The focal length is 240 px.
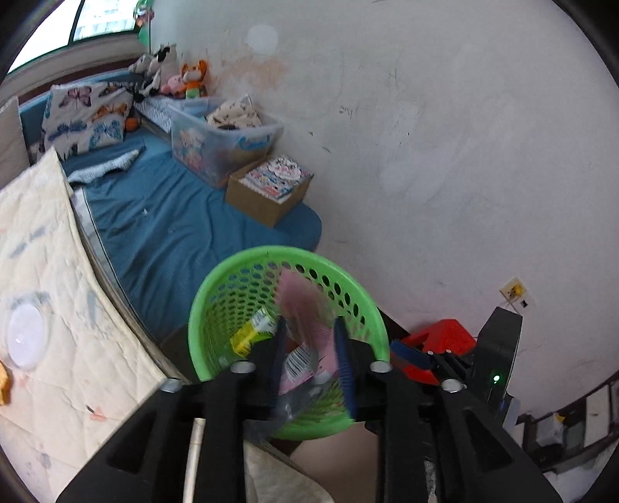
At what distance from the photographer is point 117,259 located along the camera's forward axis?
0.50 metres

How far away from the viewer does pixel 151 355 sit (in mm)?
175

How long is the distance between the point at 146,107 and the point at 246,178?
2.959ft

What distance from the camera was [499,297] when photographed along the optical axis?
0.68m

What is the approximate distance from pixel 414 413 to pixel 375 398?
0.054 ft

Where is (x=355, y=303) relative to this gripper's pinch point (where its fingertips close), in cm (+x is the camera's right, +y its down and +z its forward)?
(7.4, 2.9, 23.7)

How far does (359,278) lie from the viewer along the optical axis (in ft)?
3.31

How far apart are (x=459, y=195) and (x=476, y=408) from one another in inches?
29.99

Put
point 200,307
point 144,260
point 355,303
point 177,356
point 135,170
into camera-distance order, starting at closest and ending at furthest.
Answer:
point 200,307 < point 355,303 < point 177,356 < point 144,260 < point 135,170

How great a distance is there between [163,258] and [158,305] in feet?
0.46

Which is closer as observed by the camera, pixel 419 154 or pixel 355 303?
pixel 355 303

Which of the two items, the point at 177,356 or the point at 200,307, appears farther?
the point at 177,356

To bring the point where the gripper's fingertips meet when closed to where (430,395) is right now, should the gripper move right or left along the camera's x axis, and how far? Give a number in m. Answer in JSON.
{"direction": "right", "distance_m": 0.044}

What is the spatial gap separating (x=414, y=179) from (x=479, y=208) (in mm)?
240

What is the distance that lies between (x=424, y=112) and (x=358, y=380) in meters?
0.77

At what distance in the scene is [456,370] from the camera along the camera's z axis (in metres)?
0.19

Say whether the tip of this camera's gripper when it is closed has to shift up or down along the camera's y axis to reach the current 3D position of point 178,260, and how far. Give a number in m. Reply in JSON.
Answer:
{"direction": "up", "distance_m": 0.042}

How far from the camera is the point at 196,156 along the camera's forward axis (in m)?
0.76

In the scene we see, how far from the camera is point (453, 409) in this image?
0.179ft

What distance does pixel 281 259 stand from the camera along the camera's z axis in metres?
0.36

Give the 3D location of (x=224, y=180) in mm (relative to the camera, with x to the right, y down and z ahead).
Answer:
(-303, -301, 787)

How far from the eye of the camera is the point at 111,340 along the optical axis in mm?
158

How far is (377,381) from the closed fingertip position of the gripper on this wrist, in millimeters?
61

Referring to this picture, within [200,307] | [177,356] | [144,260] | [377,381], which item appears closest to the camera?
[377,381]

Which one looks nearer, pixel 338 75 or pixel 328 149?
pixel 338 75

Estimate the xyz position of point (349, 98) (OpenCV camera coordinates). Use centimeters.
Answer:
(13.9, -55.4, 65.1)

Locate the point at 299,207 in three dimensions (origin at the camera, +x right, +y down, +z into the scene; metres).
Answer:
(-0.034, -0.215, 0.911)
